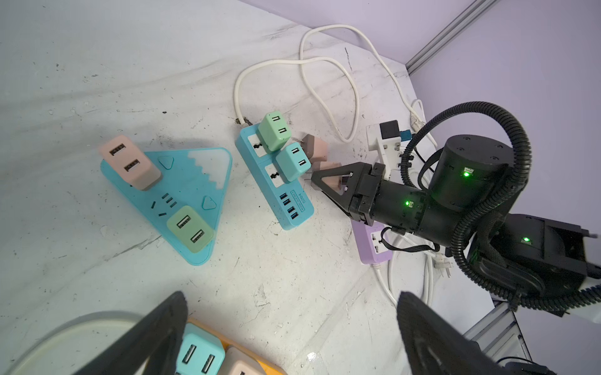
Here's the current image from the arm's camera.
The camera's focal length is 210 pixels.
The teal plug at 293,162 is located 21 centimeters from the end effector's fingertips.
